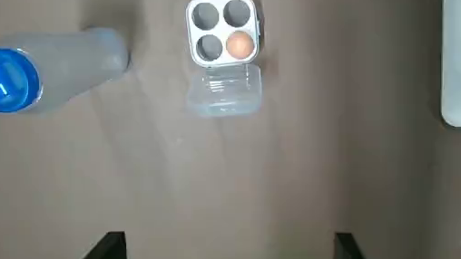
teleop here, will the egg fit between the pads at 10 centimetres open? Yes
What's the depth of the egg in this frame? I need it in cm. Digits only. 52.0
